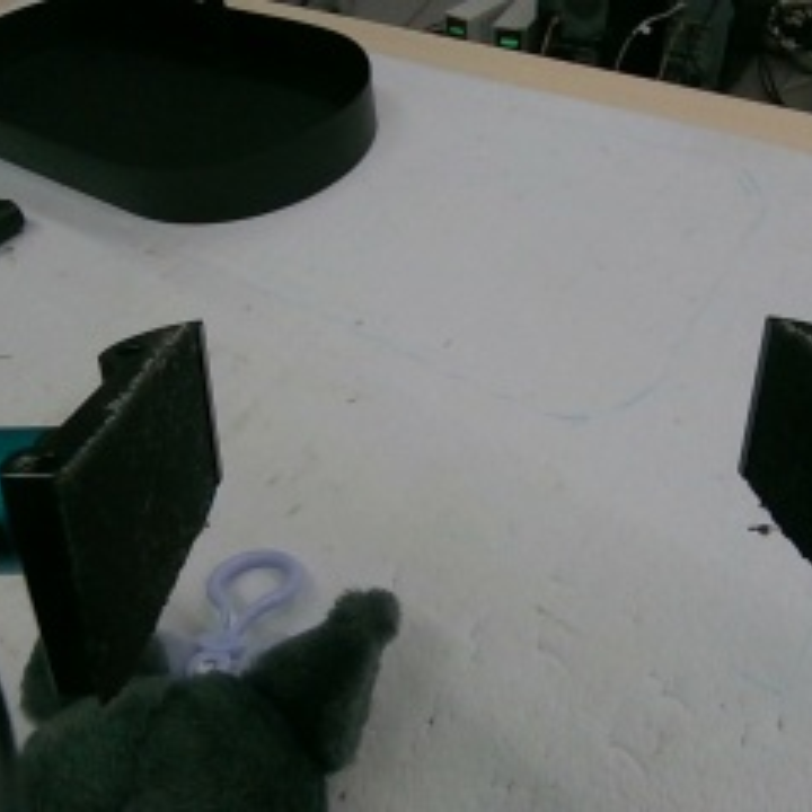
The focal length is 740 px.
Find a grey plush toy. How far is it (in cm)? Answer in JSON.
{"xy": [204, 742], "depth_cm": 14.3}
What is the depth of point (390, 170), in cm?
36.6
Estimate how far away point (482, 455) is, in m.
0.243
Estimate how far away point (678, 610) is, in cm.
20.1
